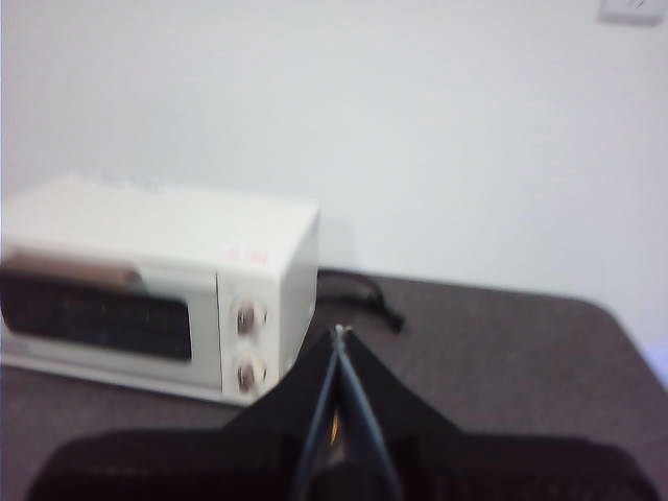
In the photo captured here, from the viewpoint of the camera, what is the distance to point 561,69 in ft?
2.328

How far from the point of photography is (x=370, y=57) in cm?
73.0

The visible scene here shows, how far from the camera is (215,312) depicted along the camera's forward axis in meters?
0.481

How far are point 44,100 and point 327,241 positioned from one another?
1.784 ft

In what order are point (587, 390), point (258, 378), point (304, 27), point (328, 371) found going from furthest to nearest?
1. point (304, 27)
2. point (587, 390)
3. point (258, 378)
4. point (328, 371)

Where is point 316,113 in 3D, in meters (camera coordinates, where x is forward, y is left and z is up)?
(0.774, 0.042, 0.224)

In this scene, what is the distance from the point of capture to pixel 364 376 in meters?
0.100

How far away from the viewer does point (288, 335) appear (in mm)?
534

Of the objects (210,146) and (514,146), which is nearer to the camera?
(514,146)

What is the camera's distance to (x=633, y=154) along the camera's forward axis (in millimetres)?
750

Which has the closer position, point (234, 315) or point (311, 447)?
point (311, 447)

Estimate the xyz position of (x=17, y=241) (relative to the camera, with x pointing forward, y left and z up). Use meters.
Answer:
(0.477, 0.328, 0.007)

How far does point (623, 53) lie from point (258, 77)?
551 millimetres

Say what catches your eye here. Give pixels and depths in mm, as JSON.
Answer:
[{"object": "oven", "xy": [158, 287], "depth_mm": 478}]

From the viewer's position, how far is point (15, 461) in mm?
471

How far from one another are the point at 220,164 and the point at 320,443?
0.785 m

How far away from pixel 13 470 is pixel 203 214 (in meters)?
0.322

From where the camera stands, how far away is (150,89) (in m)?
0.784
